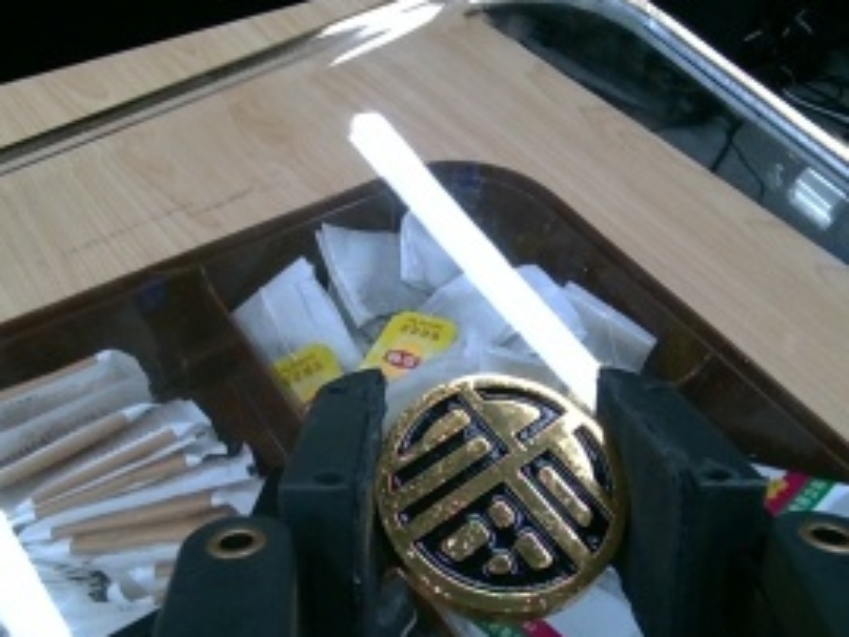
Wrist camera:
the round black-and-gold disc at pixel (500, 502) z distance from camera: 0.088 m
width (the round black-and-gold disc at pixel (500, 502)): 0.030 m
